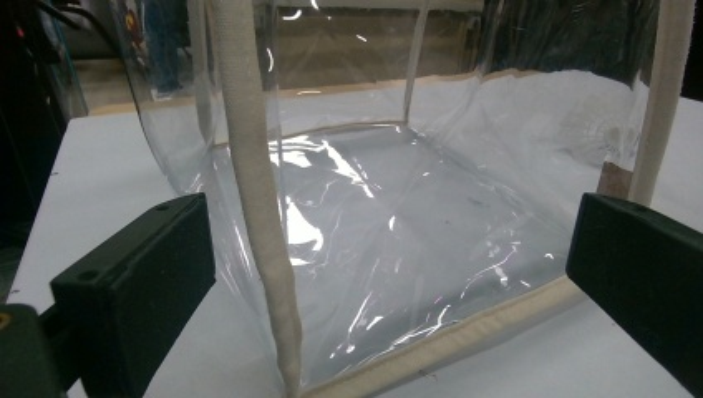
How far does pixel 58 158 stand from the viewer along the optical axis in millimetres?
280

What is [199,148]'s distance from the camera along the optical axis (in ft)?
0.961

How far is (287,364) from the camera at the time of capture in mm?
124

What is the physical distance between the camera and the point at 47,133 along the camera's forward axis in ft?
3.902

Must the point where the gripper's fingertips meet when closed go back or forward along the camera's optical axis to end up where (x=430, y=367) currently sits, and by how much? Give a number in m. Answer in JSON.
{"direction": "forward", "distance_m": 0.036}

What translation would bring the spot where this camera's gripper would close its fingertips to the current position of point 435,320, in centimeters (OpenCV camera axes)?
(3.0, 5.2, 5.8)

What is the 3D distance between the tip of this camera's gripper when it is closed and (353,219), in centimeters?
12.4

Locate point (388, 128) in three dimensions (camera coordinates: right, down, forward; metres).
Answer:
(0.041, -0.073, 0.375)

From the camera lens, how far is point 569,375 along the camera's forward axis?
0.148 metres

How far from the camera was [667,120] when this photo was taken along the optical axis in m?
0.163

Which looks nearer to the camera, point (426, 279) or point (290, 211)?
point (426, 279)

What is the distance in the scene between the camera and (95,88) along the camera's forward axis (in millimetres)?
2709

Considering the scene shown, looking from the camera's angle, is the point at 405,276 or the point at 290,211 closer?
the point at 405,276

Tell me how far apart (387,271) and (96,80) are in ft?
10.919

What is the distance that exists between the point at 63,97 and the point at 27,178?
35.1cm

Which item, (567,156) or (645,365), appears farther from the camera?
(567,156)

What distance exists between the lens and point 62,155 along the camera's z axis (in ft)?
0.938

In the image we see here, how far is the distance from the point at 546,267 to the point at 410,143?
0.587ft

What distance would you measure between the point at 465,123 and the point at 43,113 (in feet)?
4.523

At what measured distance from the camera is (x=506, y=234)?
9.09 inches

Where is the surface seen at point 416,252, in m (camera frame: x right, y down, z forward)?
(0.039, 0.032, 0.210)

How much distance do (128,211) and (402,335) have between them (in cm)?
18.6

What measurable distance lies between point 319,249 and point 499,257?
0.106m

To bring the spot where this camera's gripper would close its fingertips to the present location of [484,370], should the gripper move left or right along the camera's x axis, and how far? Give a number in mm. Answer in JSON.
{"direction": "right", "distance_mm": 45}

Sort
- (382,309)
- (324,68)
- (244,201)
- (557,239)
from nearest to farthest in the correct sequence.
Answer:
(244,201) → (382,309) → (557,239) → (324,68)

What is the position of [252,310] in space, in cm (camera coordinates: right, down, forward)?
(-4.6, 5.4, 17.1)

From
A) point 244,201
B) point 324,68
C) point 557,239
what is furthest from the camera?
point 324,68
